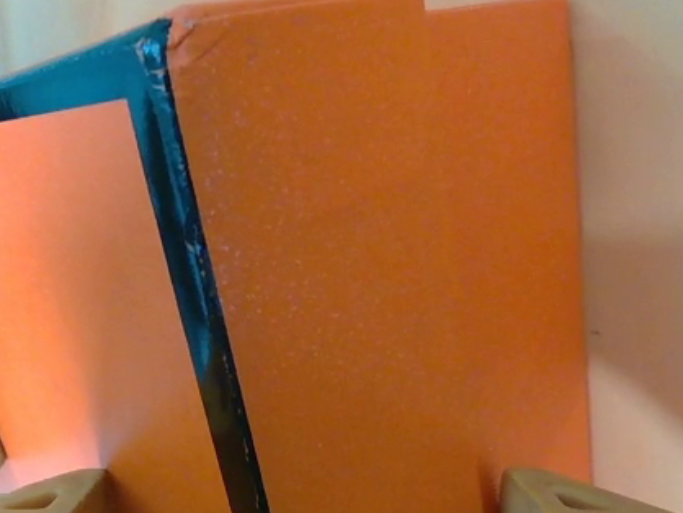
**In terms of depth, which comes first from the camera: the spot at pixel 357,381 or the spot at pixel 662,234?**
The spot at pixel 357,381 is in front.

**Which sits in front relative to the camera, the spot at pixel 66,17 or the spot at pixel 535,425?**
Going with the spot at pixel 535,425.

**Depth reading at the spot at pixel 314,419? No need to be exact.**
6 cm or so.

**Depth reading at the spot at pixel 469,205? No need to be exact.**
Somewhere near 8 cm.

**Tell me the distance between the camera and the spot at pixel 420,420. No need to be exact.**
Roughly 7 cm from the viewpoint.

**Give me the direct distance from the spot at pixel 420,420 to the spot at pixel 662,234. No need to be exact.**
Just about 5 cm.

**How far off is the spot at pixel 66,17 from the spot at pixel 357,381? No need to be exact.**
Best guess: 18 cm.

